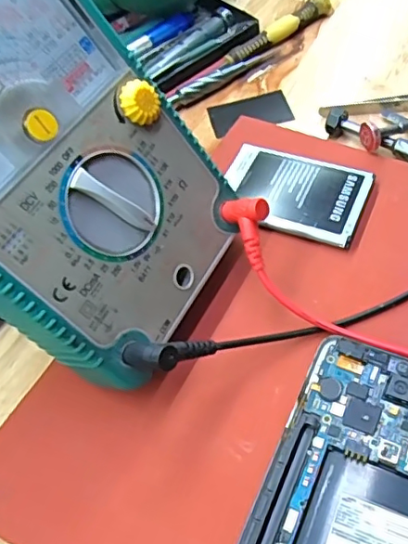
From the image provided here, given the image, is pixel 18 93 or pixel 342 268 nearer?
pixel 18 93

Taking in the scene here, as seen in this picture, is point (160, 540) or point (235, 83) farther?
point (235, 83)

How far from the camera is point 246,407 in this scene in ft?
0.791

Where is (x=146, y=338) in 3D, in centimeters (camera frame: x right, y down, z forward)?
(-2.2, 2.6, 23.5)

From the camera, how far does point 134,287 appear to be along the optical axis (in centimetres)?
23.3

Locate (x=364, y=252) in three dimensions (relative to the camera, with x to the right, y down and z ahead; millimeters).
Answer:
(81, -10, 270)

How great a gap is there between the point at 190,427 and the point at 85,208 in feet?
0.325

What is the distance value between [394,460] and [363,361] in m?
0.043

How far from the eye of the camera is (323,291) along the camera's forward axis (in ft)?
0.868

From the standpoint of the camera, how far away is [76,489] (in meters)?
0.234

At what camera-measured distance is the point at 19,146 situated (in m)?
0.205

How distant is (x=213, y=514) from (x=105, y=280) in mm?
98

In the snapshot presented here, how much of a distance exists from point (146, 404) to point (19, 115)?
4.92 inches

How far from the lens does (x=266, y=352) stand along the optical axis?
0.251 meters

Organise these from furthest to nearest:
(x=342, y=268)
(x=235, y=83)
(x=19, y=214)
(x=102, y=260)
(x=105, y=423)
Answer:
(x=235, y=83), (x=342, y=268), (x=105, y=423), (x=102, y=260), (x=19, y=214)

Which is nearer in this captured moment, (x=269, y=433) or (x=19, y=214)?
(x=19, y=214)

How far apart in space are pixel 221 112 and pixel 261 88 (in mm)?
34

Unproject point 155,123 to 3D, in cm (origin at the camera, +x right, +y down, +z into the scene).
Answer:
(-1.9, -6.2, 23.6)

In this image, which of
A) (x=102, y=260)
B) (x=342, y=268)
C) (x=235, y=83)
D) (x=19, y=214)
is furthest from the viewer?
(x=235, y=83)

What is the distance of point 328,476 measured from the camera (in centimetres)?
21.7

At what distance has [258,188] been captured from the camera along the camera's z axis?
299 mm

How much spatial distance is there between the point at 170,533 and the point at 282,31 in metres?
0.327

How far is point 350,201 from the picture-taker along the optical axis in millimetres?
284
